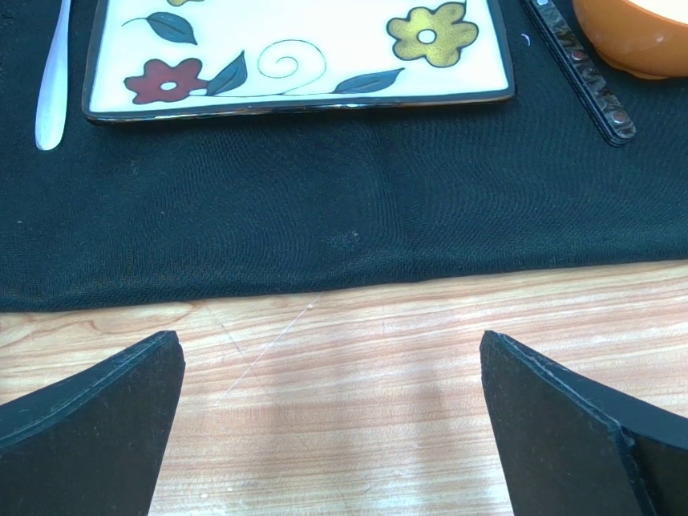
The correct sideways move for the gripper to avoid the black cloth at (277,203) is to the right.
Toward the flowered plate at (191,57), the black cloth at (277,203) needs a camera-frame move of 50 millimeters left, 84 millimeters up and 36 millimeters forward.
